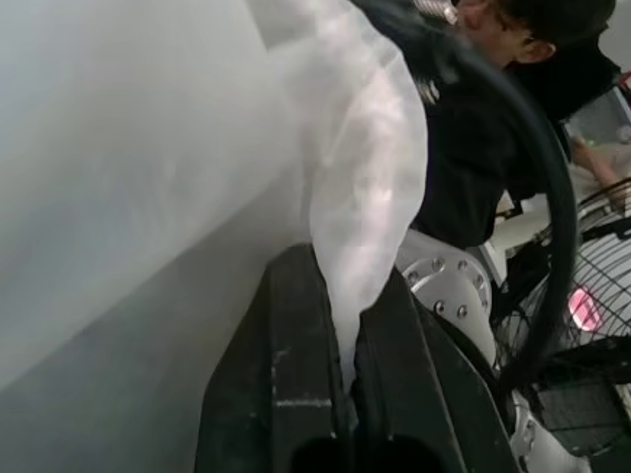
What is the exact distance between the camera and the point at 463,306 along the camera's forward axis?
0.20m

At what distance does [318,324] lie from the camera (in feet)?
0.23

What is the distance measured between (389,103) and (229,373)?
1.88 inches

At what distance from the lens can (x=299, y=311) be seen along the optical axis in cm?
7.1

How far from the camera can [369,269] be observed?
0.07 m

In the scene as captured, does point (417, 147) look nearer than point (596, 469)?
Yes

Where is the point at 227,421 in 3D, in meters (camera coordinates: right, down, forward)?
(-0.010, 0.020, 0.063)

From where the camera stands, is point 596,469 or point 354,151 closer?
point 354,151

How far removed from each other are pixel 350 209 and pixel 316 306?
17 mm

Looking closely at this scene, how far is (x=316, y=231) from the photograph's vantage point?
0.08 meters

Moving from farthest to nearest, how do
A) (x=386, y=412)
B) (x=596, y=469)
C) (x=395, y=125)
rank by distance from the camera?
1. (x=596, y=469)
2. (x=395, y=125)
3. (x=386, y=412)

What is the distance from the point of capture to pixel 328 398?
0.06m

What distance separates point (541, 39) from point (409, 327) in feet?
3.30

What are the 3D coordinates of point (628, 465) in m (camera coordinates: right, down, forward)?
(0.155, 0.114, 0.297)

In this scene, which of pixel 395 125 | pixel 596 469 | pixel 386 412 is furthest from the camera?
pixel 596 469

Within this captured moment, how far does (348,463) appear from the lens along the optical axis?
0.214ft

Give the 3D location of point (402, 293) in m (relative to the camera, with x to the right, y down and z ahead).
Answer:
(0.011, 0.007, 0.074)

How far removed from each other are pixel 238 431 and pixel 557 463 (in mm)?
292

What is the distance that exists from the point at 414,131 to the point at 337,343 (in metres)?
0.04

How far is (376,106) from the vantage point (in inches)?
3.56

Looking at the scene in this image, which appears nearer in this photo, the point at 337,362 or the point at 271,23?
the point at 337,362

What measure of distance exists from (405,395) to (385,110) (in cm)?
4.5

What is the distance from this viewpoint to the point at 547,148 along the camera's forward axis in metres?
0.13
